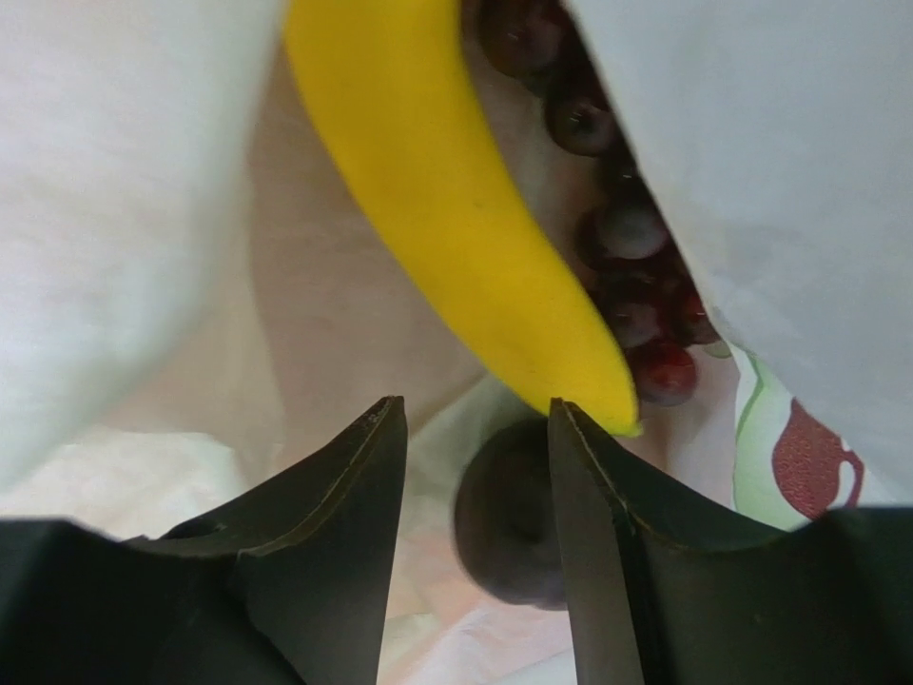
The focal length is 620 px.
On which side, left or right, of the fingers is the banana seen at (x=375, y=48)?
Left.

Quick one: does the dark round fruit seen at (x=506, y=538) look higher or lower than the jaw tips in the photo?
Lower.

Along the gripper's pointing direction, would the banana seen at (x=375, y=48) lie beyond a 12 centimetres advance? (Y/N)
N.

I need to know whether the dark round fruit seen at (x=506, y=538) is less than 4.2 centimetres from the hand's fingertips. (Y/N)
N.

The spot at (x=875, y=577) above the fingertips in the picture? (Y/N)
N.

